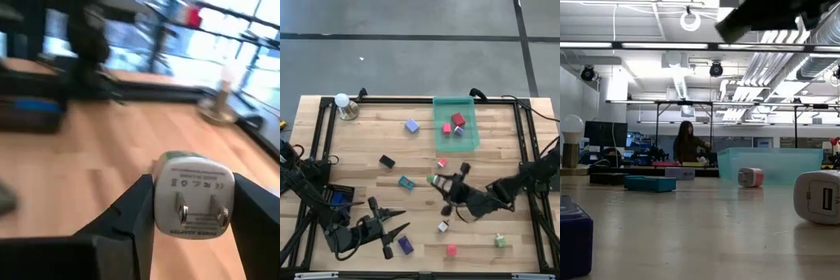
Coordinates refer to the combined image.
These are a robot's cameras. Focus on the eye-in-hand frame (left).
width of the small white plug adapter at column 193, row 195? Give it in inches.
1 in
